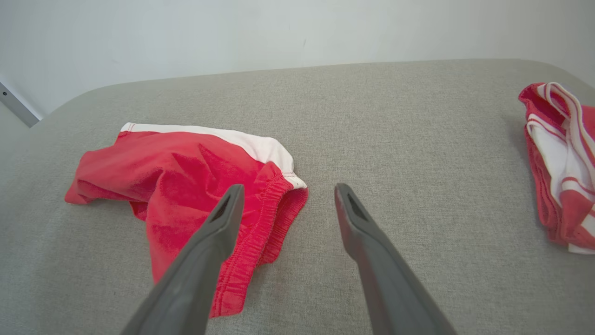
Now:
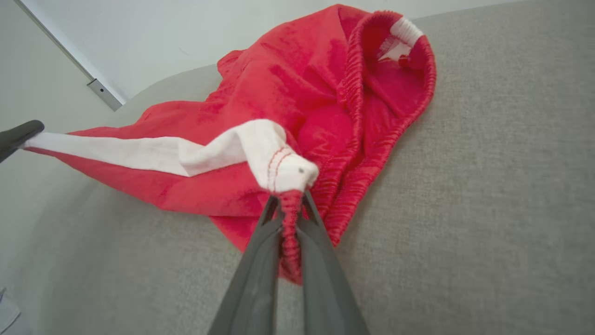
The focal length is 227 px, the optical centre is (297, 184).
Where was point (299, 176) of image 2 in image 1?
[266, 151]
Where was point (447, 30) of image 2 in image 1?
[337, 78]
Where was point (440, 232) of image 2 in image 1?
[328, 184]
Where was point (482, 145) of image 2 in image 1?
[348, 145]
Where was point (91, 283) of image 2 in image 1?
[63, 256]
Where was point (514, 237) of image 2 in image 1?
[357, 183]
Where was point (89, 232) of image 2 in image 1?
[42, 218]
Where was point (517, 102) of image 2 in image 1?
[364, 124]
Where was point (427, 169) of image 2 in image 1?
[323, 156]
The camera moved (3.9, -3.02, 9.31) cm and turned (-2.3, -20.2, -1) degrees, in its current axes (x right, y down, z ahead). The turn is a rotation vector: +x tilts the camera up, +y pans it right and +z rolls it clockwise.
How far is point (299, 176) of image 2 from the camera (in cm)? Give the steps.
Match in image 1: (266, 151)
Lens distortion: small
Without the rotation = (266, 151) rotated by (2.3, 20.2, 1) degrees = (348, 141)
Parallax in x = 348 - 299 = 49 px
Pixels from centre = 348 - 297 = 51 px
Depth = (focal length · move right - pixels from centre · move ahead) / parallax = (227 · 3.9 - 51 · 9.31) / 49 = (885.3 - 474.81) / 49 = 410.49 / 49 = 8.4 cm
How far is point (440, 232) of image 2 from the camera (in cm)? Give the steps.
Match in image 1: (328, 184)
Lens distortion: small
Without the rotation = (328, 184) rotated by (2.3, 20.2, 1) degrees = (418, 176)
Parallax in y = 176 - 232 = -56 px
Pixels from centre = 176 - 184 = -8 px
Depth = (focal length · move down - pixels from centre · move ahead) / parallax = (227 · (-3.02) - (-8) · 9.31) / (-56) = (-685.54 - (-74.48)) / (-56) = -611.06 / (-56) = 10.9 cm
